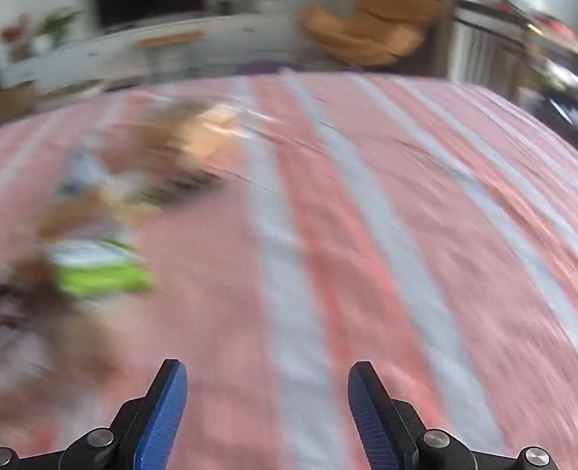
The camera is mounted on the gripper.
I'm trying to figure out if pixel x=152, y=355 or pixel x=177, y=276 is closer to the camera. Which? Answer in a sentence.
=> Pixel x=152, y=355 is closer to the camera.
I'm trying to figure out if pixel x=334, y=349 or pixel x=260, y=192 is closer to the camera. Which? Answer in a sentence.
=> Pixel x=334, y=349 is closer to the camera.
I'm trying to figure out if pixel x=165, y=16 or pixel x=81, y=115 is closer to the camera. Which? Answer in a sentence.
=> Pixel x=81, y=115 is closer to the camera.
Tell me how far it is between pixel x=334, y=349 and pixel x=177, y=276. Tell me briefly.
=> Straight line: 112mm.
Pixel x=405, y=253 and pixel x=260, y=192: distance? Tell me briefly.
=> Somewhere around 128mm.
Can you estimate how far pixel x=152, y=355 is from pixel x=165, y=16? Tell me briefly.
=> 2832mm or so.
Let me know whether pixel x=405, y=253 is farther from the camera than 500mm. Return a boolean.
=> false
